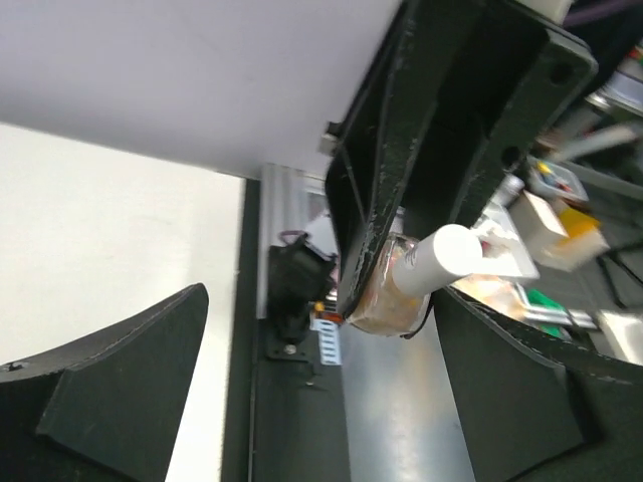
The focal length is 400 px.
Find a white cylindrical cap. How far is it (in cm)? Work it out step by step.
Location: (445, 256)
Edge pixels: (425, 238), (448, 284)
Span in the image = sqrt((448 - 425)^2 + (284 - 238)^2) = 51 px
Physical span ≈ 1.5 cm
Depth = focal length * physical span / span in the image = 400 * 1.5 / 51 = 11.8 cm
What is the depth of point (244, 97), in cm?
67.7
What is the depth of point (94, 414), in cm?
7.9
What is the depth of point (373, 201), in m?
0.154
